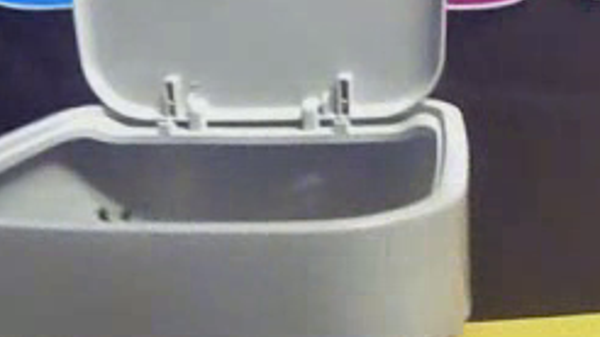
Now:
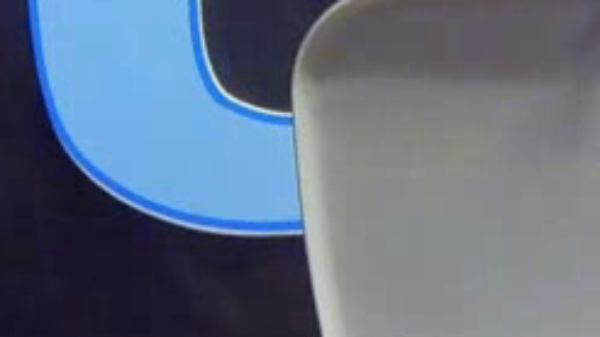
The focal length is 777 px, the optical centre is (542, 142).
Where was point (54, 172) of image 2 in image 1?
out of view
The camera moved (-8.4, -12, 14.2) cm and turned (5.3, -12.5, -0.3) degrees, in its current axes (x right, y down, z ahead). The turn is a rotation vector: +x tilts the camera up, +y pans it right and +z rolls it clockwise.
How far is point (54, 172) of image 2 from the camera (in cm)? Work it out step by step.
In image 1: out of view, so can't triangulate
Depth ~ 42.2 cm
